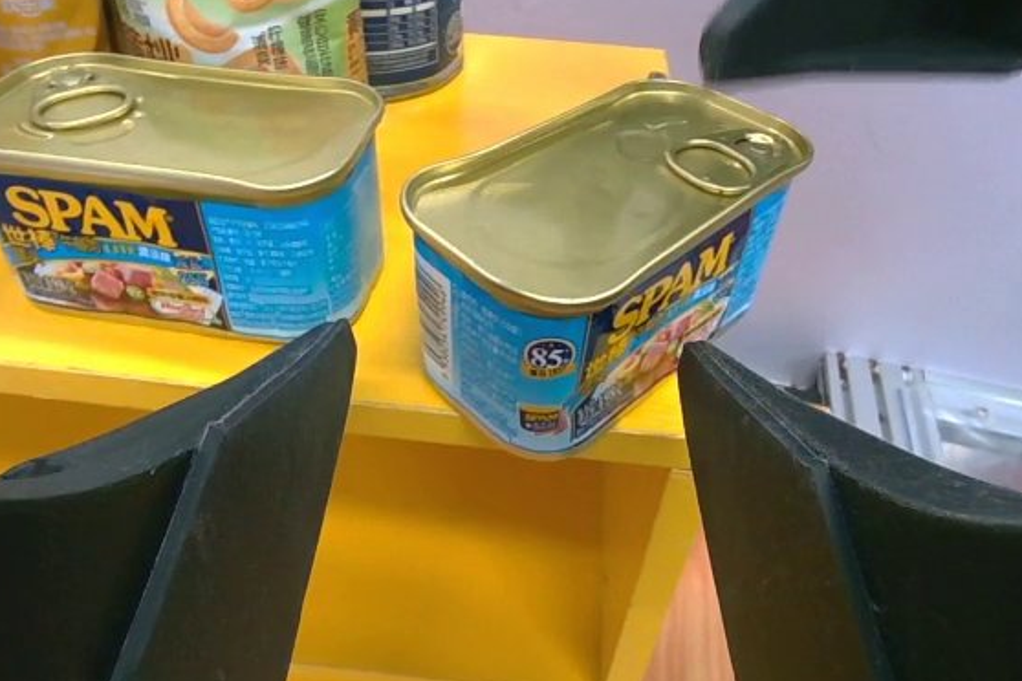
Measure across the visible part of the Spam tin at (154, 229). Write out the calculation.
Real size ≈ 7.0 cm
Edge pixels: (145, 322), (172, 65)
Apparent size = √((172 - 145)² + (322 - 65)²) = 258 px
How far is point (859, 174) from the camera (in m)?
0.579
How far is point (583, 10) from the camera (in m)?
0.552
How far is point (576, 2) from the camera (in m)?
0.550
